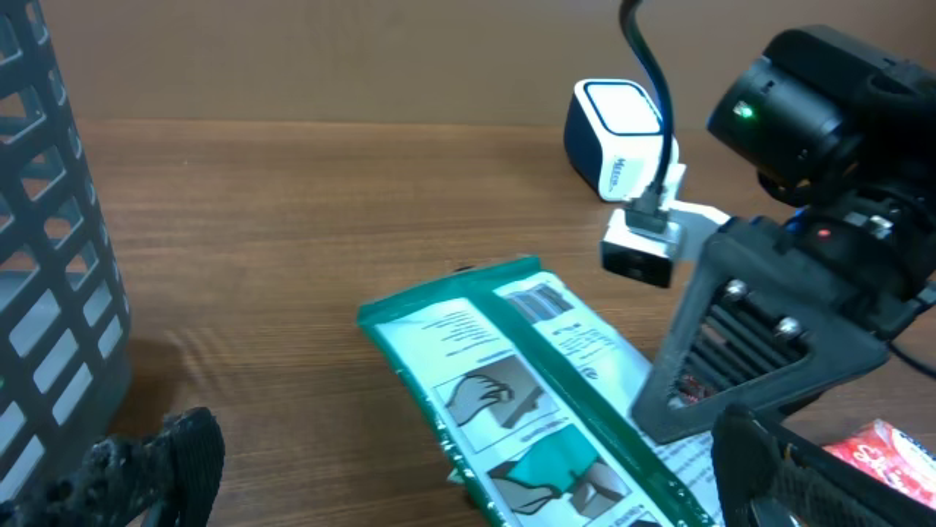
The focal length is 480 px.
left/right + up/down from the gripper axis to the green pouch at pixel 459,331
Left by 0.6 centimeters, then down by 8.8 centimeters
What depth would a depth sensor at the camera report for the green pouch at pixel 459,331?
28.4 centimeters
